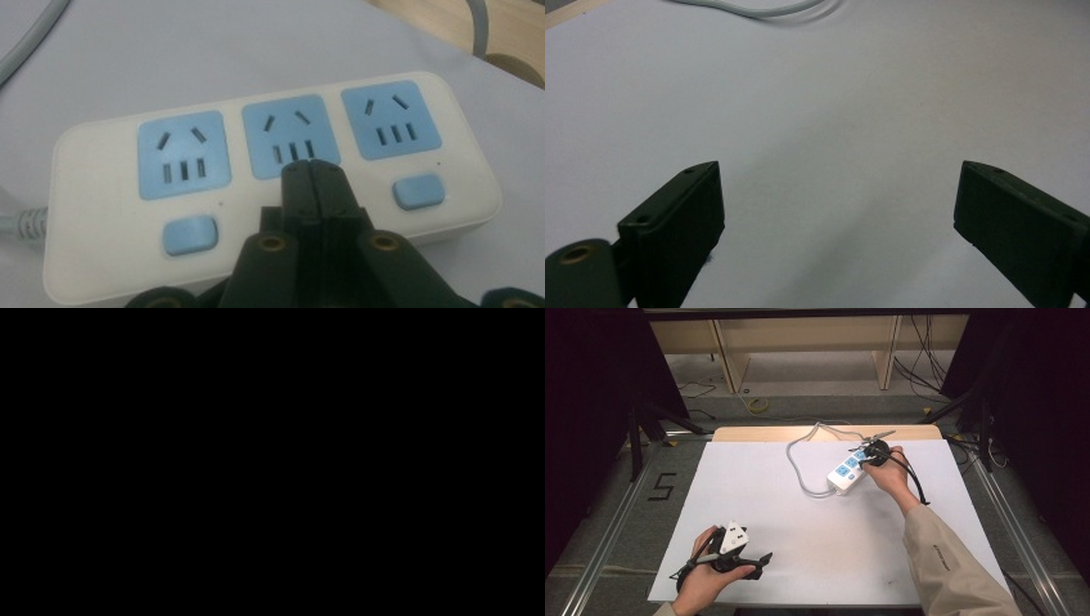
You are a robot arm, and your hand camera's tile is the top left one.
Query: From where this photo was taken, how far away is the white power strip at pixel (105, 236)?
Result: From the viewpoint of this photo, the white power strip at pixel (105, 236) is 11.7 centimeters away.
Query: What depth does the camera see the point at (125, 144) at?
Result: The range from the camera to the point at (125, 144) is 13.3 centimeters.
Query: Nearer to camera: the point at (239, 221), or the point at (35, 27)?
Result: Of the point at (35, 27) and the point at (239, 221), the one nearer the lens is the point at (239, 221).
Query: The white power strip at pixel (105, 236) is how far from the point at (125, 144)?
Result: The white power strip at pixel (105, 236) lies at a distance from the point at (125, 144) of about 3.6 centimeters.
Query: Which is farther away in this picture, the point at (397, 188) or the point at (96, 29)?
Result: Between the point at (397, 188) and the point at (96, 29), the one lying at greater depth is the point at (96, 29).
